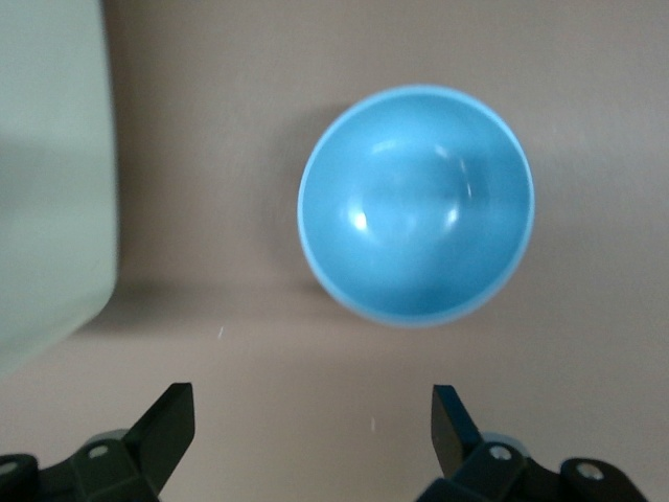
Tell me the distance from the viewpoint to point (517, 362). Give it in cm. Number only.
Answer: 30.0
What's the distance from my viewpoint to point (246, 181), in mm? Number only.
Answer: 267
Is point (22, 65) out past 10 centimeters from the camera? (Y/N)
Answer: Y.
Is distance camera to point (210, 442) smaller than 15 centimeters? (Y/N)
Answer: N.
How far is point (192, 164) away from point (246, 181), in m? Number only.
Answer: 0.036
